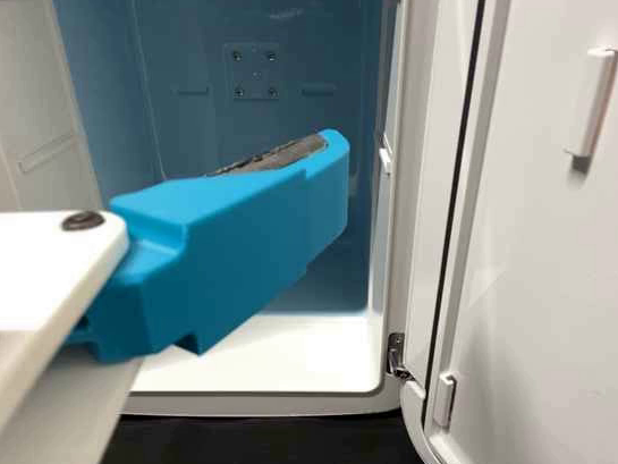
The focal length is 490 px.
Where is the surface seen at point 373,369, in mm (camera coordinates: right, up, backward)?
(46, -97, -346)

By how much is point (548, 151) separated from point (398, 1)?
0.385 feet

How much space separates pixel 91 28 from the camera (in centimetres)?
36.2

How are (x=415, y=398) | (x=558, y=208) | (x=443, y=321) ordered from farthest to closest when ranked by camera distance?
(x=415, y=398) > (x=443, y=321) > (x=558, y=208)

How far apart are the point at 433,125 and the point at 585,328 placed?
0.117m

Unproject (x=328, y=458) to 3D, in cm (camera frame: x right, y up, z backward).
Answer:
(1.3, -14.8, -32.1)

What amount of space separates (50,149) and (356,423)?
10.53 inches

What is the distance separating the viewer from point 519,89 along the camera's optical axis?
19.5 centimetres

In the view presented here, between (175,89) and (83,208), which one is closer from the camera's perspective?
(83,208)

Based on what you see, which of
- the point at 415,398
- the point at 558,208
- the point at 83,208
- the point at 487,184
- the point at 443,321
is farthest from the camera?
the point at 83,208

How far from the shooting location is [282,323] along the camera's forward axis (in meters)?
0.401

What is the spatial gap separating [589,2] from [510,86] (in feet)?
0.136

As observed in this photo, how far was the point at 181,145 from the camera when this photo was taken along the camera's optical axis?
0.474m

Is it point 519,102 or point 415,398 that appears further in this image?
point 415,398

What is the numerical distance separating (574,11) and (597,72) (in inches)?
0.99

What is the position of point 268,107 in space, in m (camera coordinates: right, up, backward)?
(-0.037, 0.114, -0.455)

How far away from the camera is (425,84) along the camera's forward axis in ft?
0.816

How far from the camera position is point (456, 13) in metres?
0.221

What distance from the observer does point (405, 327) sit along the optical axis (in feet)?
1.001

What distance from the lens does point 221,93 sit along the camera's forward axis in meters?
0.450

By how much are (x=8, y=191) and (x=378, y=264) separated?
225 millimetres

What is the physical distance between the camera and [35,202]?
0.961 feet

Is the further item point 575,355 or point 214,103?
point 214,103
